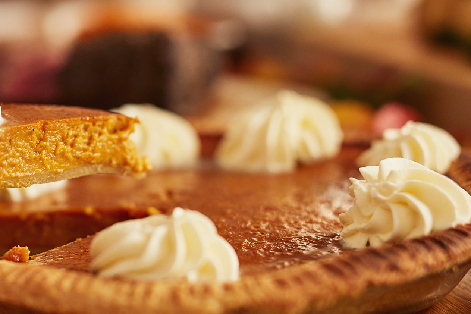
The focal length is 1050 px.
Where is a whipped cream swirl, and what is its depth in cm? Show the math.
Pixel: (164, 248)
Endpoints: (91, 247), (235, 253)
Size in pixels = √((235 − 91)² + (253 − 247)²) = 144 px
True size ≈ 5.0 cm
Depth = focal length × true size ÷ size in pixels = 1050 × 5.0 ÷ 144 = 36.5 cm
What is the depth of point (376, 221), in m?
0.39
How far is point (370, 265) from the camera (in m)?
0.35
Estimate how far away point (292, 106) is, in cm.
54.5
